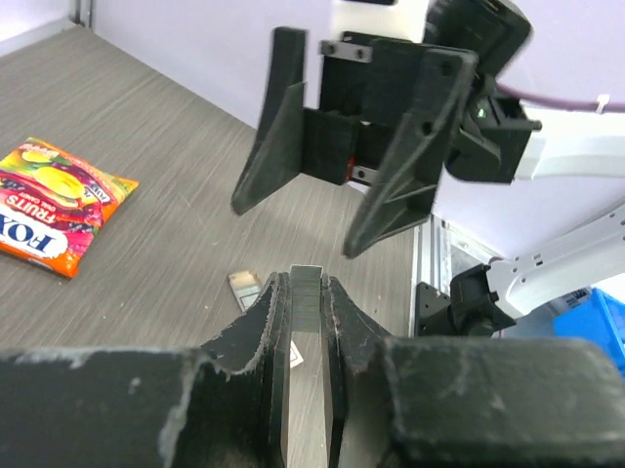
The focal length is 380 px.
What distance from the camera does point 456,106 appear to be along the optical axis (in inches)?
8.23

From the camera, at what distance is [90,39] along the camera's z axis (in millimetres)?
639

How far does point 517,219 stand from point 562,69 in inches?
11.82

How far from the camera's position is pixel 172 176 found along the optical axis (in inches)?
21.53

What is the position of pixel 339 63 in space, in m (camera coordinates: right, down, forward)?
(0.017, -0.115, 0.254)

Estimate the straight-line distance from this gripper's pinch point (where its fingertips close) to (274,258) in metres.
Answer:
0.40

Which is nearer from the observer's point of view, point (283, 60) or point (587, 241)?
point (283, 60)

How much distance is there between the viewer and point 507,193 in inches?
29.40

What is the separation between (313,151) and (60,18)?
0.64m

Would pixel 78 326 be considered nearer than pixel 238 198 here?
No

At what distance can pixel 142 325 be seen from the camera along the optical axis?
40.8 centimetres

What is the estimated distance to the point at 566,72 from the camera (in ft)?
1.89

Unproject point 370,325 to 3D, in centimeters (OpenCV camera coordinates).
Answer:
(1.4, 2.2, 9.3)

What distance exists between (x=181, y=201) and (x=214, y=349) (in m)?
0.49

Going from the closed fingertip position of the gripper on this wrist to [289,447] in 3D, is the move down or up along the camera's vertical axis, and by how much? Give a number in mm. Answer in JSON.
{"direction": "down", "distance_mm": 206}

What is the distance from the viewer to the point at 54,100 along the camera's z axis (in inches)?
20.80

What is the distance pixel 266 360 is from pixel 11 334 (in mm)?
394

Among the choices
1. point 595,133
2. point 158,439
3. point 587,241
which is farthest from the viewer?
point 587,241

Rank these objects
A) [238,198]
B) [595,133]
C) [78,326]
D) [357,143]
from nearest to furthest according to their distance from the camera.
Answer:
[238,198]
[357,143]
[595,133]
[78,326]

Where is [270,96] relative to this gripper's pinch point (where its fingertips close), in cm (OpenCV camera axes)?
(-2.4, -10.7, 9.3)

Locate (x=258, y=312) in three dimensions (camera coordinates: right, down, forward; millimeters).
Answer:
(-15, 20, 101)

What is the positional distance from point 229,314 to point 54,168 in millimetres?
261

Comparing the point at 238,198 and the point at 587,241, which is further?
the point at 587,241

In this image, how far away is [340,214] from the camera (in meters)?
0.68

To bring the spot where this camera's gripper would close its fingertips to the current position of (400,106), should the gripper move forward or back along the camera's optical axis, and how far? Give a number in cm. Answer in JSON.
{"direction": "forward", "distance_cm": 8.5}

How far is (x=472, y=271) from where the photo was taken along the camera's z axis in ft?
1.73

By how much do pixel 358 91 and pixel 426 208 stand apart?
9.1 centimetres
